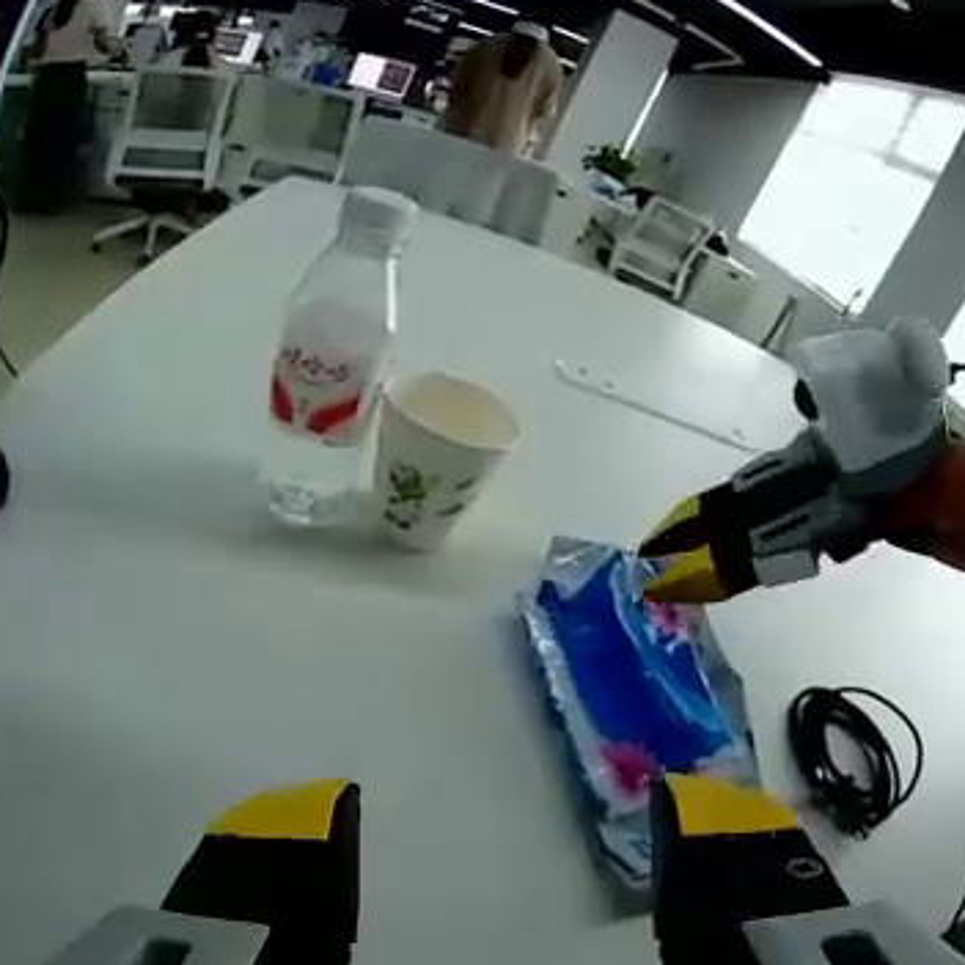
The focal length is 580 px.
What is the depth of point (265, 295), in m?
0.49
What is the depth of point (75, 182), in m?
2.08
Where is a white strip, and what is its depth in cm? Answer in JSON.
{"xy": [655, 400], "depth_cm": 65.4}
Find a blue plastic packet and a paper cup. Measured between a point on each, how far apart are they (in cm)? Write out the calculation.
Blue plastic packet: at (633, 688), depth: about 26.7 cm
Paper cup: at (435, 455), depth: about 27.7 cm
Offset in the image plane: about 14.6 cm
Depth offset = 27.7 - 26.7 = 1.0 cm
Straight-line distance = sqrt(offset in the image plane^2 + depth offset^2) = sqrt(14.6^2 + 1.0^2) = 14.6 cm
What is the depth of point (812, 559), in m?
0.27
